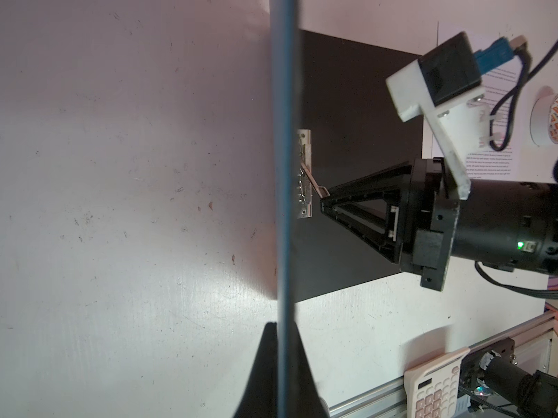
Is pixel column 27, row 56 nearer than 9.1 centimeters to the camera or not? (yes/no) No
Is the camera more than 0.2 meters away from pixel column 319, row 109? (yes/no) Yes
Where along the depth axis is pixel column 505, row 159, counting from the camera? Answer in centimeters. 45.9 centimeters
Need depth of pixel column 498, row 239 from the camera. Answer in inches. 6.3 inches
